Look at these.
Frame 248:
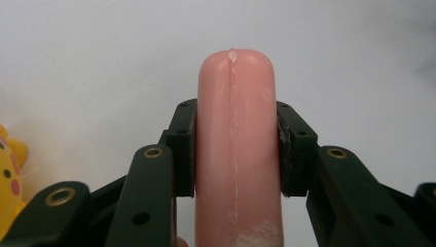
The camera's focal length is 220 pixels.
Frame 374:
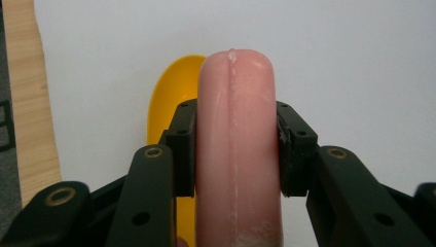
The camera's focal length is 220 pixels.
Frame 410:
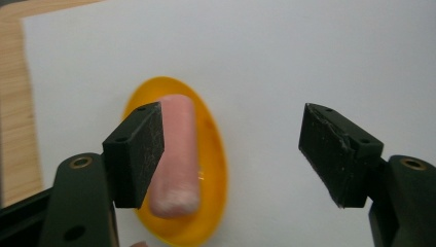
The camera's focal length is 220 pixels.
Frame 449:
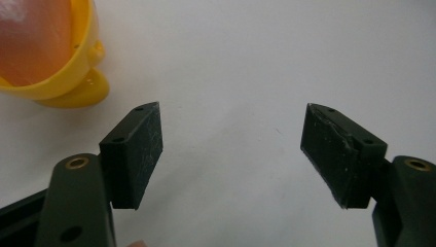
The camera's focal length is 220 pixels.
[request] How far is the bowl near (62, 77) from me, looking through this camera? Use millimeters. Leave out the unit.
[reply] 104
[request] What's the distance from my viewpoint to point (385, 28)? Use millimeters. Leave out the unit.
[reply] 267
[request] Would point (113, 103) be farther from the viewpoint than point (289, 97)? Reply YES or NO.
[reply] NO
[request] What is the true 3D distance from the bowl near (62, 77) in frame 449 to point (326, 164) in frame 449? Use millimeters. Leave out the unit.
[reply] 124
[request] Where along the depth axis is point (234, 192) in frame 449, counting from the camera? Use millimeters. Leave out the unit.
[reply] 144
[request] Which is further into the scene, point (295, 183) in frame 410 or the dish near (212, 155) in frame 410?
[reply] point (295, 183) in frame 410
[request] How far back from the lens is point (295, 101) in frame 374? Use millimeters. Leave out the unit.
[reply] 206
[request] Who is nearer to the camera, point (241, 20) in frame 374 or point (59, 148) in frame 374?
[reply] point (59, 148) in frame 374
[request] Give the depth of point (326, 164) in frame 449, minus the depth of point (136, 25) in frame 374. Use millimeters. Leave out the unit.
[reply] -129
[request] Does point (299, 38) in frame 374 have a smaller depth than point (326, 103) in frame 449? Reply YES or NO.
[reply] NO
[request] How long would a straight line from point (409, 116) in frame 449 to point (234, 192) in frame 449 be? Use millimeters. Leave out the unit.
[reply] 185
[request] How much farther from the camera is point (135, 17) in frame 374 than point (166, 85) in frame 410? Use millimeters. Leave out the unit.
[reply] 35
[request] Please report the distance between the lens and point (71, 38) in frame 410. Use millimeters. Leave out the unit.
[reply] 263
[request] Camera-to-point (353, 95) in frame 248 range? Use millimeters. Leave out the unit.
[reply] 248
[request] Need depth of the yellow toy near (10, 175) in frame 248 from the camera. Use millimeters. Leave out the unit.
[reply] 138
